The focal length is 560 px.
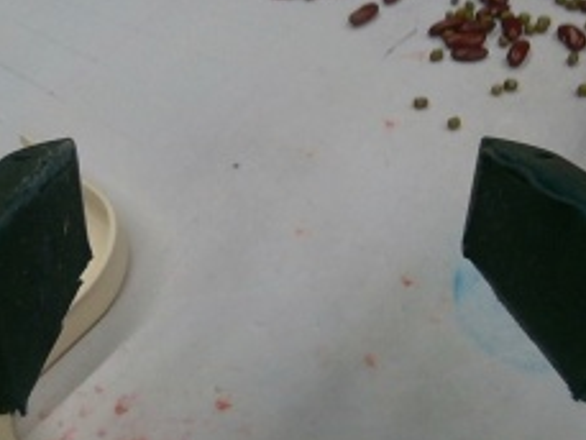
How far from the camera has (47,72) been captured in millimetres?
288

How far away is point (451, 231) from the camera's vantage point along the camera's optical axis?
189 millimetres

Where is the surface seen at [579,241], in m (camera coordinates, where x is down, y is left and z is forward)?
(0.003, -0.041, 0.083)

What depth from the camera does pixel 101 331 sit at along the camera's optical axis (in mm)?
185

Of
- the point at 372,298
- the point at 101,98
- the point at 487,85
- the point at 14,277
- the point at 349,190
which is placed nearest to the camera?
the point at 14,277

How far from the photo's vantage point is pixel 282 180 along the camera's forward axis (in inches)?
8.44

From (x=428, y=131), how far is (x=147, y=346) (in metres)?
0.131

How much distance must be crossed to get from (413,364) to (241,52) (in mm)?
173

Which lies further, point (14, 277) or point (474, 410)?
point (474, 410)

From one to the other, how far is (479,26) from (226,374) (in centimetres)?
18.1

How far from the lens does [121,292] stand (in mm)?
194

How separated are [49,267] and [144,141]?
0.159 m

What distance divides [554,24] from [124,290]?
0.682 feet

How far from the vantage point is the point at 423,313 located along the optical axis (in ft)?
0.568

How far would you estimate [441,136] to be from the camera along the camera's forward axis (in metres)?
0.214

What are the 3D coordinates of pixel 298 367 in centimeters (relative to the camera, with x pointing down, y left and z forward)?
(4.4, -0.1, 16.9)

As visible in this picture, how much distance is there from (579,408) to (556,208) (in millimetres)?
89

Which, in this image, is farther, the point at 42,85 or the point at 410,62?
the point at 42,85

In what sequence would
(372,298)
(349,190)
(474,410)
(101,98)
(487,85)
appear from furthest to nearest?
(101,98)
(487,85)
(349,190)
(372,298)
(474,410)

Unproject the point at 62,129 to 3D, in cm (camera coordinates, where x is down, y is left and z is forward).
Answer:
(-4.4, 11.1, 25.6)

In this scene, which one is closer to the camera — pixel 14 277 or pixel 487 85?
pixel 14 277

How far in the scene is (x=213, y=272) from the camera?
19.3cm

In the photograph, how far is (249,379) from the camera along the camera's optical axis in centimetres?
16.8
